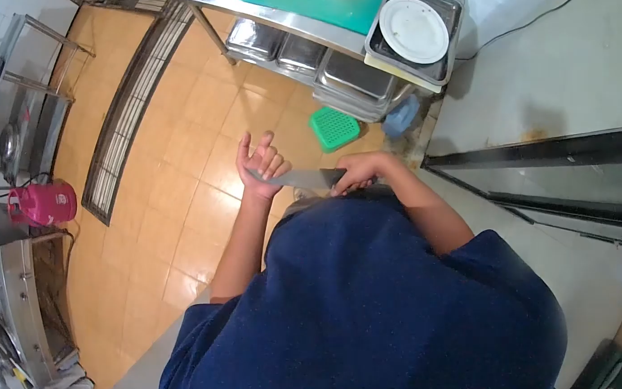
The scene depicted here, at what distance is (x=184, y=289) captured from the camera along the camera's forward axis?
1622 millimetres

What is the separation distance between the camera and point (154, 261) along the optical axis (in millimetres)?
1567

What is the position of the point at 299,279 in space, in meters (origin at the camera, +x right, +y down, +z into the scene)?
(-0.012, 0.096, 0.299)

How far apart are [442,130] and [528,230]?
939 mm

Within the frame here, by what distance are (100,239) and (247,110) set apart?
134.7 centimetres

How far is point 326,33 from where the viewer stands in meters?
2.329

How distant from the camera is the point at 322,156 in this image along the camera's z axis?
4.776ft

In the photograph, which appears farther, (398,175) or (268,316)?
(398,175)

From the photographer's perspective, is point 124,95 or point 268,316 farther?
point 124,95

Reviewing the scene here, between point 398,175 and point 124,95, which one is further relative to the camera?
point 124,95

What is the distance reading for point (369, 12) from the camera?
66.4cm

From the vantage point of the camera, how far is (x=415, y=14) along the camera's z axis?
2.148 ft

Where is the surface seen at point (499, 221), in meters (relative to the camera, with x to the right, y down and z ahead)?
(1.188, 0.192, 1.452)

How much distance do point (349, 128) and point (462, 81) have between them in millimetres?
641

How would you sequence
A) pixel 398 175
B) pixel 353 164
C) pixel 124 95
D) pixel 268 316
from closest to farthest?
pixel 268 316
pixel 398 175
pixel 353 164
pixel 124 95

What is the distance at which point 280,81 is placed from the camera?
4.680 ft

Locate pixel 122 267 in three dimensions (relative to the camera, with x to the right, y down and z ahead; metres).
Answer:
(-1.309, 0.535, 1.545)

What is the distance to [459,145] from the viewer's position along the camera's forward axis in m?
1.004

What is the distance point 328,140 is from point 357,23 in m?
0.727

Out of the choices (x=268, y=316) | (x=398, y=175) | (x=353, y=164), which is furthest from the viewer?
(x=353, y=164)

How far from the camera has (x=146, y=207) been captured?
1494 mm

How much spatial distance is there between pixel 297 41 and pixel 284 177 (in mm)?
947

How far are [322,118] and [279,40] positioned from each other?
0.451 m
